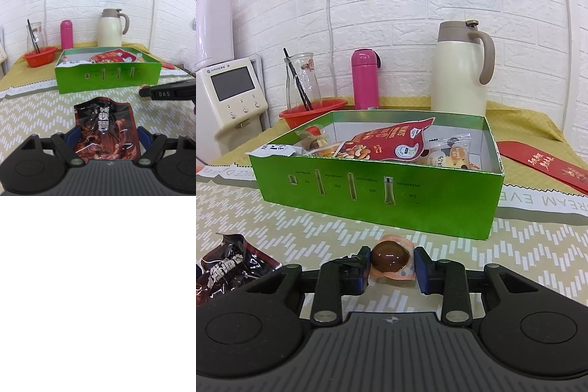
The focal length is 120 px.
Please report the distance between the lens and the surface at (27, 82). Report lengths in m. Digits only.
0.348
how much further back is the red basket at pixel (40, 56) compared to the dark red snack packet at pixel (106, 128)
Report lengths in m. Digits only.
0.294
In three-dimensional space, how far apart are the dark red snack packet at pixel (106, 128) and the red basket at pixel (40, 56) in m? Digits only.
0.456
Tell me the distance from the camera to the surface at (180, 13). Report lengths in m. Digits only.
0.563
